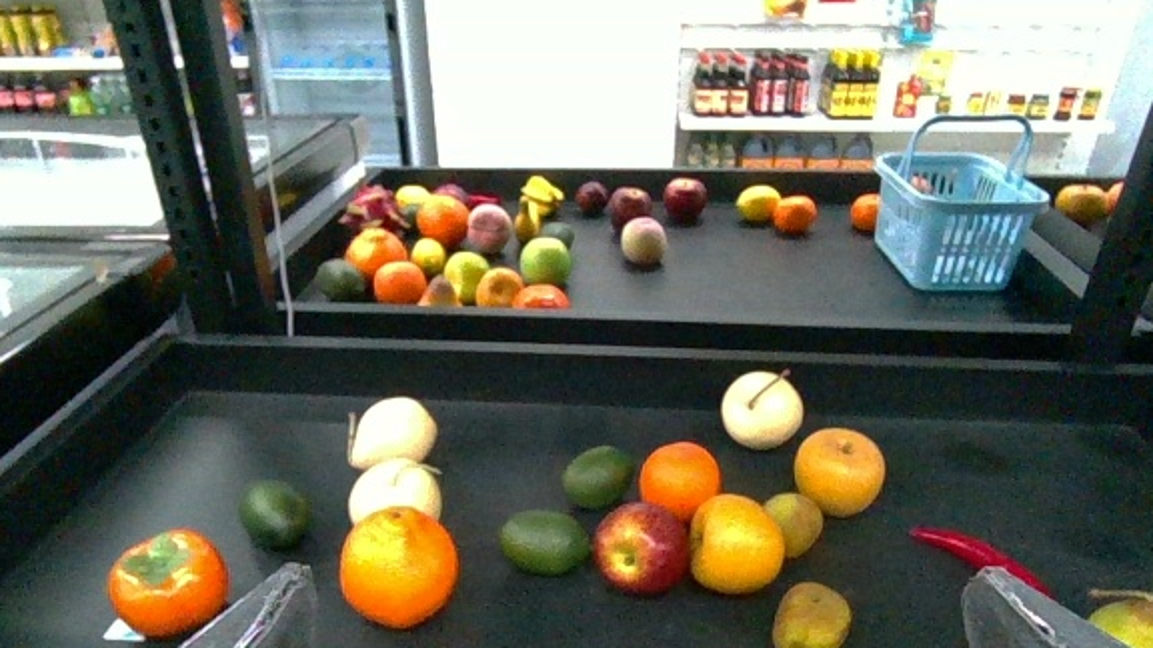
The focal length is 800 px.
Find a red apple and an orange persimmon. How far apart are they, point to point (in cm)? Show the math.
Red apple: pixel (639, 547), depth ≈ 66.9 cm
Orange persimmon: pixel (171, 577), depth ≈ 63.1 cm
Gap across the image ≈ 37.6 cm
Depth gap = 66.9 - 63.1 = 3.8 cm
Straight-line distance = √(gap across the image² + depth gap²) = √(37.6² + 3.8²) = 37.8 cm
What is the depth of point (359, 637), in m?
0.657
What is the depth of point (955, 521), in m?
0.782
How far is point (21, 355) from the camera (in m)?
0.814
